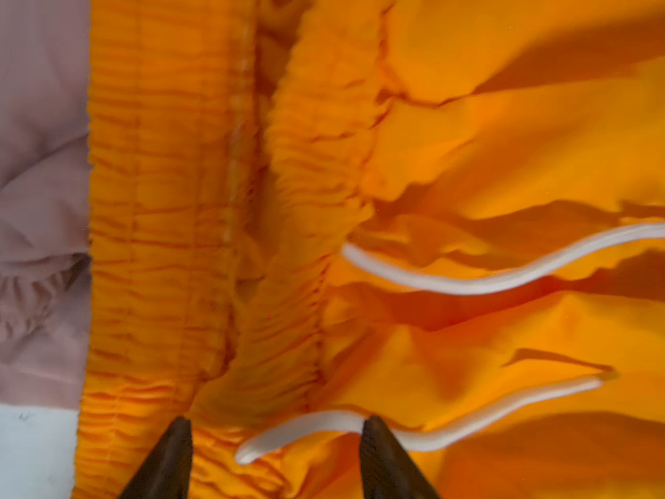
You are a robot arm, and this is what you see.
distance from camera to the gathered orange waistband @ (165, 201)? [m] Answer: 0.097 m
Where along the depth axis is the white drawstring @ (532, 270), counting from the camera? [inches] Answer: 5.3 in
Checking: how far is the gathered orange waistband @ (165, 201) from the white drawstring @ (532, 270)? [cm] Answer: 12.5 cm
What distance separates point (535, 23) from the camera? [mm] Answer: 130 mm
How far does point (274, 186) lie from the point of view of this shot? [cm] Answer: 10.5 cm
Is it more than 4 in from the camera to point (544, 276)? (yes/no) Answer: yes
